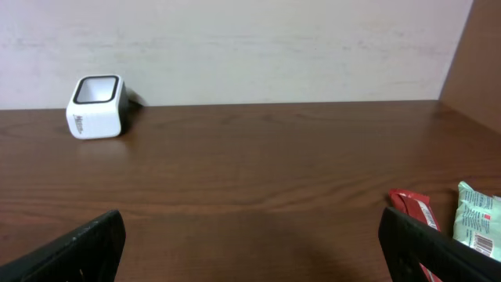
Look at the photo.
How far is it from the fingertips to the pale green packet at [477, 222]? 32.0 centimetres.
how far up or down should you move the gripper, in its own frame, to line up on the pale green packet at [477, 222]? Down: 12.9 centimetres.
